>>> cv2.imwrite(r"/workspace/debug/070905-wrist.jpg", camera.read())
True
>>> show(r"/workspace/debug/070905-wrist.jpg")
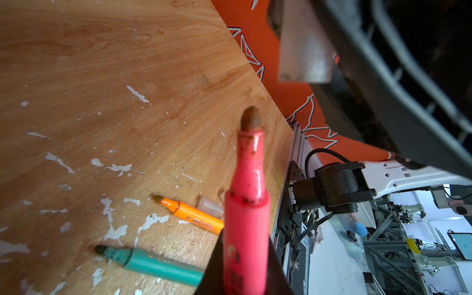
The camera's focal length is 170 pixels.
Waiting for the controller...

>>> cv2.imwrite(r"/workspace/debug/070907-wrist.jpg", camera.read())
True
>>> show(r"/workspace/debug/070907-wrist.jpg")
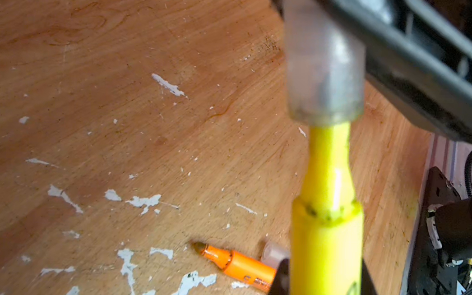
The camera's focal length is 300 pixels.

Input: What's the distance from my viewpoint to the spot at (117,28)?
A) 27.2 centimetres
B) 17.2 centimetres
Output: A
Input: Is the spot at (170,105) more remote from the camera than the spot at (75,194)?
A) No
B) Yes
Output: B
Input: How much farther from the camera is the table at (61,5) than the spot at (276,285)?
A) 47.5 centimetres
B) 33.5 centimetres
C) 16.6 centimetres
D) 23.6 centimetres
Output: C
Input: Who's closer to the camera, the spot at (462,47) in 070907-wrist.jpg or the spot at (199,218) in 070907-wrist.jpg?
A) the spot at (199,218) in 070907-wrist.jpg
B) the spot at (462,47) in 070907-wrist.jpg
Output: B
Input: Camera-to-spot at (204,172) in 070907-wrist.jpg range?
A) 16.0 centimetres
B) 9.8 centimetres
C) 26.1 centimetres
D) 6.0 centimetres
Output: C
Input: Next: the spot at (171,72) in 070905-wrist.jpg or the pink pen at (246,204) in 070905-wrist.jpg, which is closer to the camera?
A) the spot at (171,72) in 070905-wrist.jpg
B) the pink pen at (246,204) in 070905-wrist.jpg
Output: B
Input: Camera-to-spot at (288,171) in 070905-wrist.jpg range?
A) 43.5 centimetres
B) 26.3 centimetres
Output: A
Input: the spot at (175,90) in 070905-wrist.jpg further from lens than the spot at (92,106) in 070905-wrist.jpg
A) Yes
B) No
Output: A
